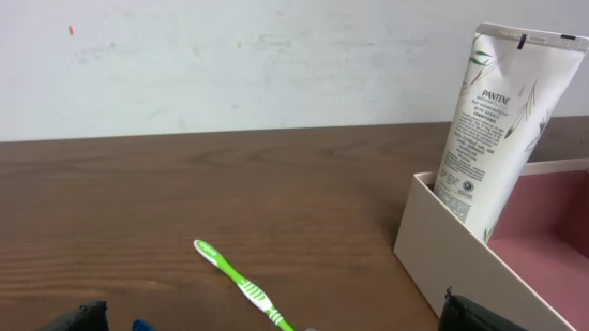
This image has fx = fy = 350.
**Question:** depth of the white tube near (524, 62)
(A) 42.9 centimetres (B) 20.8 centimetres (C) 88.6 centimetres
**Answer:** B

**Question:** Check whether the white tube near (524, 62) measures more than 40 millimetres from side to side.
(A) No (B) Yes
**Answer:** B

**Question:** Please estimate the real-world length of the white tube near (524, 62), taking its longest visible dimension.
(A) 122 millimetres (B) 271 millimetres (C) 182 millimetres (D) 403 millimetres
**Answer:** A

